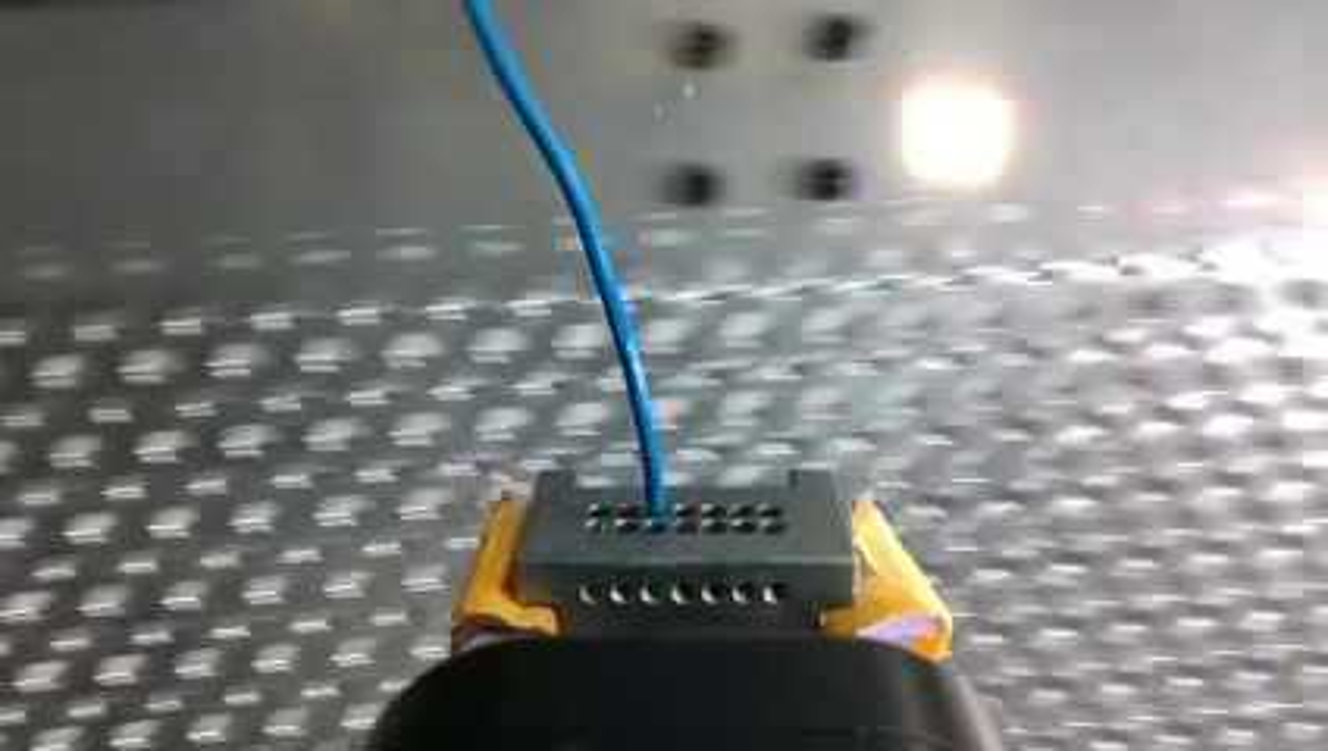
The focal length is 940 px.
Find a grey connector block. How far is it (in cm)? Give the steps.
Location: (734, 567)
Opposite edges: (518, 553), (853, 553)
Span in pixels = 853 - 518 = 335 px
Real span ≈ 4.0 cm
Distance from the camera = focal length * real span / span in pixels = 940 * 4.0 / 335 = 11.2 cm
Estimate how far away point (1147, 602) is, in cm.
26.3
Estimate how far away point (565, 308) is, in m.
0.225
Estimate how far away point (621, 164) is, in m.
0.215
